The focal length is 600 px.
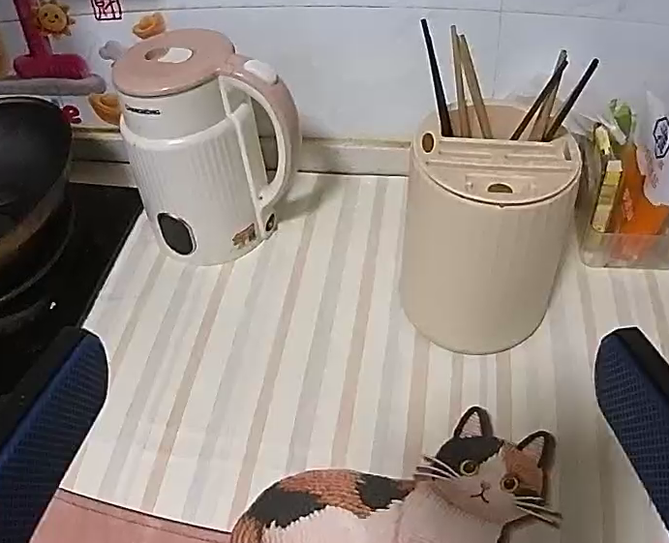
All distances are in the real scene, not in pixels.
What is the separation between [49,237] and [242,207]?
0.730 ft

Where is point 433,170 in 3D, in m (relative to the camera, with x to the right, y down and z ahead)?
(0.078, -0.078, 0.454)

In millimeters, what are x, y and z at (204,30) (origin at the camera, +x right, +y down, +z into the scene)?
(-139, -250, 575)

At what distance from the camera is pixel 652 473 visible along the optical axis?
0.092m

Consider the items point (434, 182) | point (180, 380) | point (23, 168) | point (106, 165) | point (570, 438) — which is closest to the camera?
point (434, 182)

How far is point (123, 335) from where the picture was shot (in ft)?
2.009

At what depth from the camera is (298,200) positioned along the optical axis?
0.736 m

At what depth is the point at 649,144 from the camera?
0.555 m

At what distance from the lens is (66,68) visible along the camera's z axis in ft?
2.318

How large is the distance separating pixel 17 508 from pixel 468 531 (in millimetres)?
454

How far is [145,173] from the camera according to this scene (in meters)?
0.586

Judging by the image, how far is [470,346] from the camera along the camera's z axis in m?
0.567

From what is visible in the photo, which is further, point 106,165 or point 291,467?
point 106,165

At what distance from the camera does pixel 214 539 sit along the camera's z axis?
1.545 feet

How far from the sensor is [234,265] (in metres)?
0.672

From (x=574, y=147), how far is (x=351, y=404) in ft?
1.010

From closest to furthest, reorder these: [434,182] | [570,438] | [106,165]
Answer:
[434,182] → [570,438] → [106,165]

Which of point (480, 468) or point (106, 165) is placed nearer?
point (480, 468)

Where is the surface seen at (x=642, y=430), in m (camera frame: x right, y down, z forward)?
(0.056, 0.032, 0.097)

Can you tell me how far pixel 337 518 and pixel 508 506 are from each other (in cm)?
14.6

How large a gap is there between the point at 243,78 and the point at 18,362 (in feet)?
1.283

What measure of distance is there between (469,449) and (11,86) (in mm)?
766

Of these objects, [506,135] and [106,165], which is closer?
[506,135]
